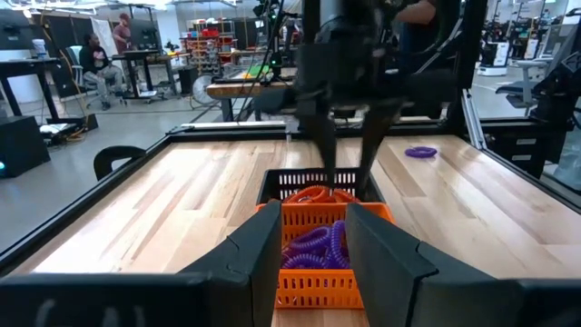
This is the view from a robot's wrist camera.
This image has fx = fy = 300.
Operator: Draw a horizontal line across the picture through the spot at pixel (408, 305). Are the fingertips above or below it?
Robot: above
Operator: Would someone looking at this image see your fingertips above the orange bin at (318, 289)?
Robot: yes
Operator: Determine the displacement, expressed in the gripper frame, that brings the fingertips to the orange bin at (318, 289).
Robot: 1.2 cm to the right / 14.2 cm down / 11.7 cm forward
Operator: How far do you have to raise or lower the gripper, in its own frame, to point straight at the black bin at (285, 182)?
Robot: 12.6 cm down
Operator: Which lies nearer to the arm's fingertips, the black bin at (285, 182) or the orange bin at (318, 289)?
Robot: the orange bin
